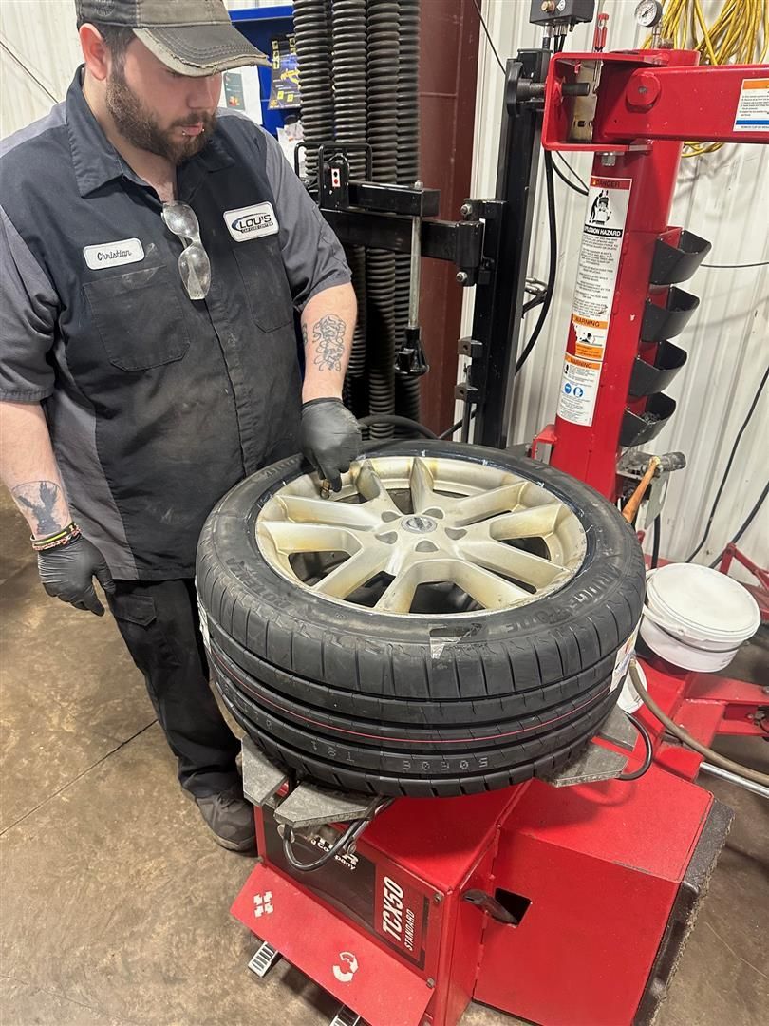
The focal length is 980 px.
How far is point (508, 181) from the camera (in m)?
1.89
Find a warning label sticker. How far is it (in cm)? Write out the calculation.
Position in the image: (594, 296)
Endpoints: (574, 422), (611, 180)
Size in the image = sqrt((611 - 574)^2 + (422 - 180)^2) = 245 px
Actual size: about 46.9 cm
Depth = focal length * actual size / size in the image = 980 * 46.9 / 245 = 187.6 cm
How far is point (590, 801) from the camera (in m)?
1.63
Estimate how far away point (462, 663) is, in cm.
130.6
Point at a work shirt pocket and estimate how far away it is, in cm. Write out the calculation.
Position in the image: (139, 318)
Endpoints: (109, 277), (169, 362)
Size in the image = sqrt((169 - 109)^2 + (362 - 277)^2) = 104 px
Actual size: about 17.8 cm
Depth = focal length * actual size / size in the image = 980 * 17.8 / 104 = 167.7 cm
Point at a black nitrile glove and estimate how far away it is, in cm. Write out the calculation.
Position in the image: (329, 438)
Endpoints: (322, 399), (338, 489)
Size in the image = sqrt((338 - 322)^2 + (489 - 399)^2) = 91 px
Actual size: about 16.4 cm
Depth = focal length * actual size / size in the image = 980 * 16.4 / 91 = 176.6 cm
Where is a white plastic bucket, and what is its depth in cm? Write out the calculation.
Position in the image: (696, 617)
Endpoints: (646, 599), (753, 634)
Size in the image = sqrt((753 - 646)^2 + (634 - 599)^2) = 113 px
Actual size: about 23.6 cm
Depth = focal length * actual size / size in the image = 980 * 23.6 / 113 = 204.7 cm
